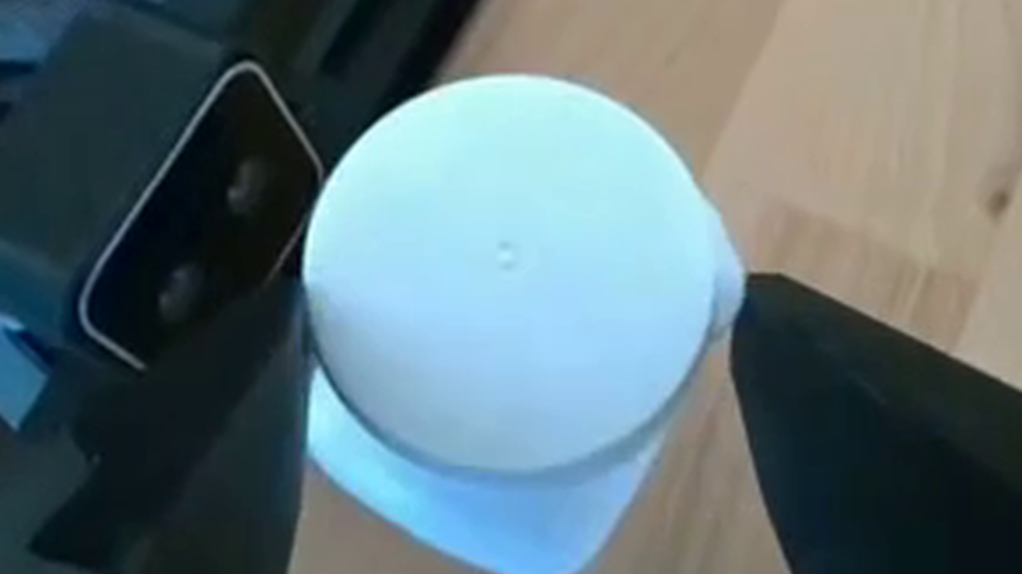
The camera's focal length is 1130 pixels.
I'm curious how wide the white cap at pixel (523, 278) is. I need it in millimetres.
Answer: About 38 mm.
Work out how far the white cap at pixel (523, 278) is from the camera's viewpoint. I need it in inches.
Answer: About 4.0 in.
